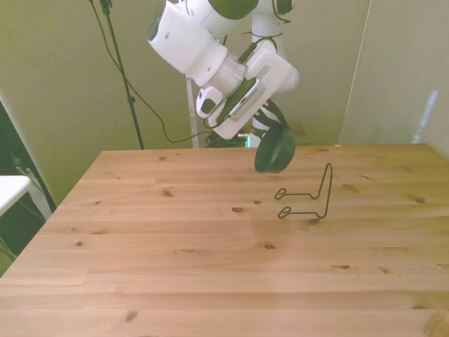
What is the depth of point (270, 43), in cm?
51.0
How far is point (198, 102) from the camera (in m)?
0.558
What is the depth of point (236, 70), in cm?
50.1
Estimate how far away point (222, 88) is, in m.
0.508
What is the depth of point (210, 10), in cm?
47.1
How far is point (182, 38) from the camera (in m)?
0.451
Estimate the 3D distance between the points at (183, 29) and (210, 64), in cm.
6.9
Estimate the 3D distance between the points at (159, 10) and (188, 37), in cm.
6.1
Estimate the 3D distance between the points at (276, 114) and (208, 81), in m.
0.171
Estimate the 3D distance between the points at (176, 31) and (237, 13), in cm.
11.1
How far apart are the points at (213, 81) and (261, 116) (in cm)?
14.1
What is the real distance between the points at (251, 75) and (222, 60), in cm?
7.0
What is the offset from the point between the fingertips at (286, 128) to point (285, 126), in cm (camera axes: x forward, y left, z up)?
-1.7, 0.7, 0.2
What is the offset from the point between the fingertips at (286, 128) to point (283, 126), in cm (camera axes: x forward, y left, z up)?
-1.9, 1.2, 0.3
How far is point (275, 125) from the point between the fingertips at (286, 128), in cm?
3.7
